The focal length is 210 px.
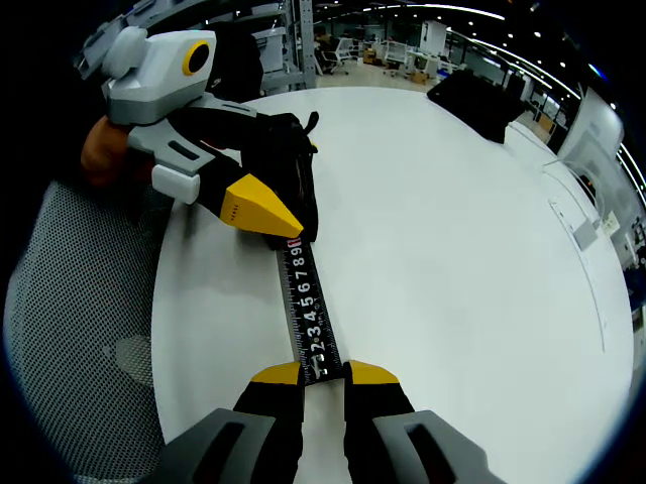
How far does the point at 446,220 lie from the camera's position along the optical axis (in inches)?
7.18

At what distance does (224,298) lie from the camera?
0.149 metres

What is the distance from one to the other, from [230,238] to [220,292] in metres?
0.051

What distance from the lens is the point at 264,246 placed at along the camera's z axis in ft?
0.564

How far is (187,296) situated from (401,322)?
0.169 meters

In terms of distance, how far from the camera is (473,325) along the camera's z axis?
0.436ft

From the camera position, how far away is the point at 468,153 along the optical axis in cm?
25.2

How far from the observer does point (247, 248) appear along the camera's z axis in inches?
6.74

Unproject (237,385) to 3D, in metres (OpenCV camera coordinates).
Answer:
(-0.059, 0.087, 0.117)

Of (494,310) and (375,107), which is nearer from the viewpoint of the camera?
(494,310)

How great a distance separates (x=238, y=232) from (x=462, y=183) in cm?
25.9

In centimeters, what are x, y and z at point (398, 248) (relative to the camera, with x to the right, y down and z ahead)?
(6.0, -0.7, 16.7)

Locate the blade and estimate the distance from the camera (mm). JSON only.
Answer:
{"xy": [303, 303], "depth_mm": 124}

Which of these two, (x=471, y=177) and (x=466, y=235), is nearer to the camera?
(x=466, y=235)

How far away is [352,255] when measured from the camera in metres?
0.165

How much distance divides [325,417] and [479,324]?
0.136m

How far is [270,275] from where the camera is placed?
0.520ft
